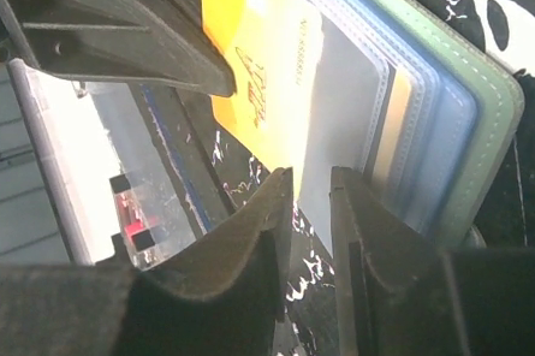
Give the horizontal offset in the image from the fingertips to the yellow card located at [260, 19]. left: 1.5 cm
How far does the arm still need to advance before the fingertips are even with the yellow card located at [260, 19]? 4.1 cm
